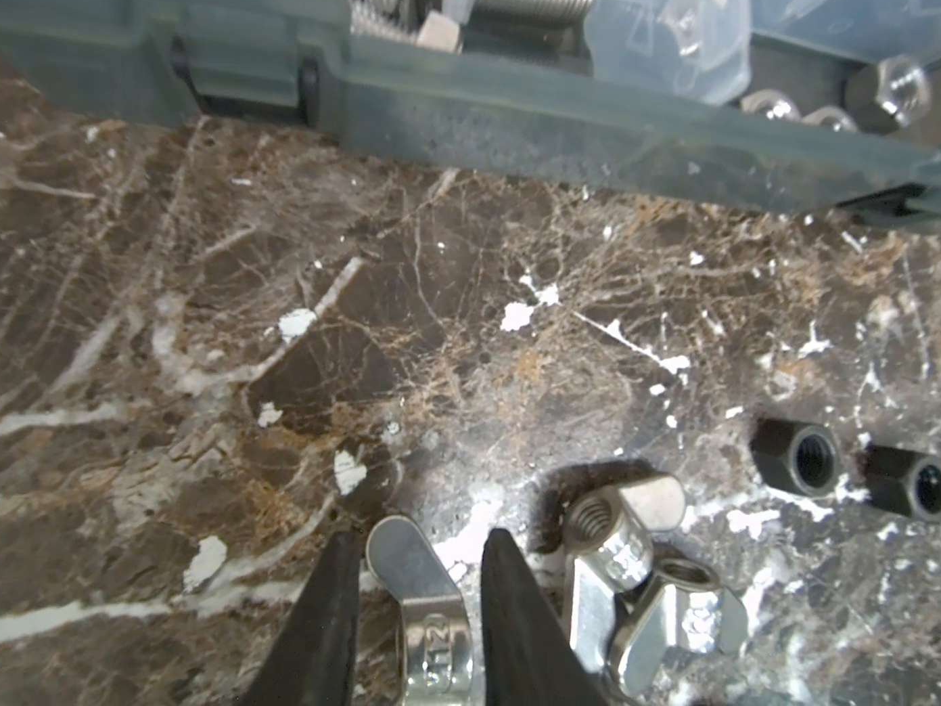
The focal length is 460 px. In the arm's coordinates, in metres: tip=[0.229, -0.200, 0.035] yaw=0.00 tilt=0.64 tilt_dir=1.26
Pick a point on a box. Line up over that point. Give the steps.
Box: pixel (477, 112)
Spot straight below the gripper: (392, 520)
Gap right in the image ≈ 0.011 m
Gap up in the image ≈ 0.087 m
Image right, in the arm's axes = (cos(yaw), sin(yaw)) = (cos(0.00), sin(0.00)) = (1.000, 0.000)
Image up, in the arm's axes = (-sin(yaw), cos(yaw)) = (0.000, 1.000)
Move = gap right * image right + gap up * image up = 0.011 * (1.000, 0.000) + 0.087 * (0.000, 1.000) = (0.011, 0.087) m
Target = tip + move = (0.229, -0.200) + (0.011, 0.087) = (0.240, -0.113) m
Length of the move = sqrt(0.011^2 + 0.087^2) = 0.088 m
Lined up to begin with (within 0.02 m)? 0.088 >= 0.02, so no
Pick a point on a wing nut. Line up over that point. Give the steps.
Wing nut: pixel (411, 589)
Spot straight below the gripper: (392, 520)
Gap right in the image ≈ 0.004 m
Gap up in the image ≈ -0.015 m
Image right, in the arm's axes = (cos(yaw), sin(yaw)) = (cos(0.00), sin(0.00)) = (1.000, 0.000)
Image up, in the arm's axes = (-sin(yaw), cos(yaw)) = (0.000, 1.000)
Move = gap right * image right + gap up * image up = 0.004 * (1.000, 0.000) + (-0.015) * (0.000, 1.000) = (0.004, -0.015) m
Target = tip + move = (0.229, -0.200) + (0.004, -0.015) = (0.233, -0.215) m
Length of the move = sqrt(0.004^2 + (-0.015)^2) = 0.016 m
Lined up to begin with (within 0.02 m)? 0.016 < 0.02, so yes
